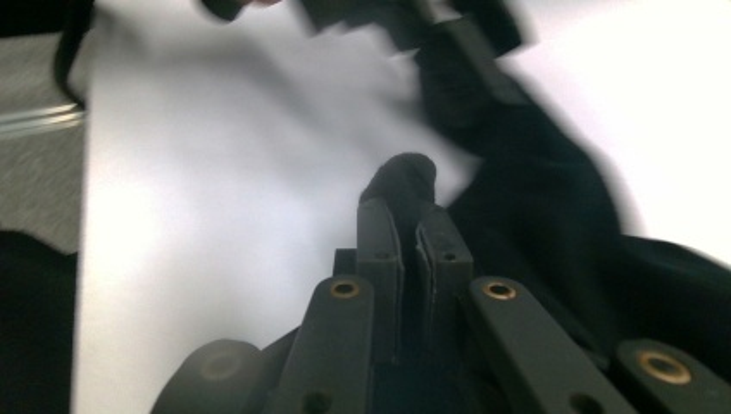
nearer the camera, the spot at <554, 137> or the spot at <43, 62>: the spot at <554, 137>
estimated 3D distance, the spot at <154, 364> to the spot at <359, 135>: 12.3 centimeters
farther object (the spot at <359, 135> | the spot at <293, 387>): the spot at <359, 135>
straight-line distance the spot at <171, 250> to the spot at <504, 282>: 11.6 centimeters
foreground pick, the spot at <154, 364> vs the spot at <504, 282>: the spot at <504, 282>
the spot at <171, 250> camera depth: 13.6 centimeters
